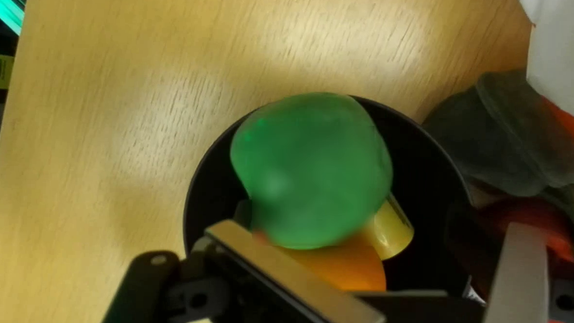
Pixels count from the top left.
So how far away from us is point (25,203) in this picture, in cm? No need to be exact. Answer: Around 31 cm
Find the difference in distance from the camera, point (416,80) versus point (547,27). Use cm. No need to be exact. Answer: Around 7 cm
Camera-to-point (135,276) range, in cm? No need to be exact. Answer: Around 9 cm
